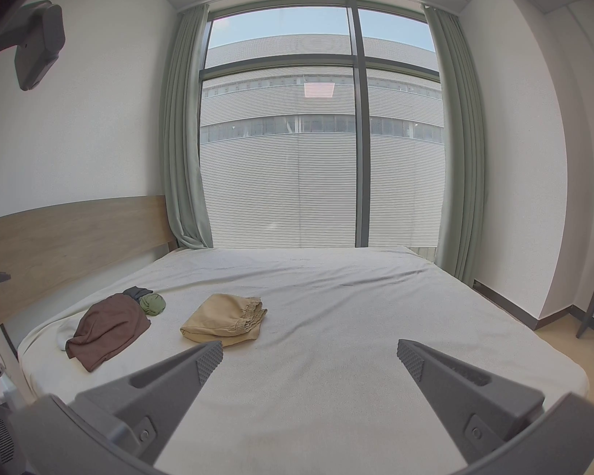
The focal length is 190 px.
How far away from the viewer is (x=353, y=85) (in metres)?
1.356

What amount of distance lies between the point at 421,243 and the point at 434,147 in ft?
2.786

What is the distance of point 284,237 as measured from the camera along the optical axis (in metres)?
1.634

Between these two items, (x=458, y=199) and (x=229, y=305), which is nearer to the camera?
(x=229, y=305)

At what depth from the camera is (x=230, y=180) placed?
1.556 meters

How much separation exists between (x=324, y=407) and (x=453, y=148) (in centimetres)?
183.0

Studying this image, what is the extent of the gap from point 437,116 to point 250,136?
164.7 centimetres

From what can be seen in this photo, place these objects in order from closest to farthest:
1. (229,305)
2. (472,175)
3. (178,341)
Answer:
(178,341)
(229,305)
(472,175)

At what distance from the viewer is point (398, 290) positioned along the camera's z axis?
2.407 feet

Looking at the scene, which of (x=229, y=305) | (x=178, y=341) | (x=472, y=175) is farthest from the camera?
(x=472, y=175)

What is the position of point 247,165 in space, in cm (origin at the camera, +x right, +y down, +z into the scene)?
(-42.1, -60.7, 153.3)

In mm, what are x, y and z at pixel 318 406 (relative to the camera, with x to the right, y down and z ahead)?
(39, 334, 288)

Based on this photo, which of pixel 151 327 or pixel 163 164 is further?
pixel 163 164

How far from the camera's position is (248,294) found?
0.765 m

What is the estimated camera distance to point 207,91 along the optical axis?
4.622 feet

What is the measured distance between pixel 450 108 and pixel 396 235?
47.63 inches

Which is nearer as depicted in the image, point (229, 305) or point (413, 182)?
point (229, 305)

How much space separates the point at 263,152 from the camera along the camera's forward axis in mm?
1510

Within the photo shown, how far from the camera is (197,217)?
147.6cm

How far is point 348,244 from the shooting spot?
1.617m

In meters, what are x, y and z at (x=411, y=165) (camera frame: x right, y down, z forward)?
(0.933, -0.604, 1.345)

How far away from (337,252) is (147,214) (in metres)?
1.466

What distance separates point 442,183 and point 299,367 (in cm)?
174.2
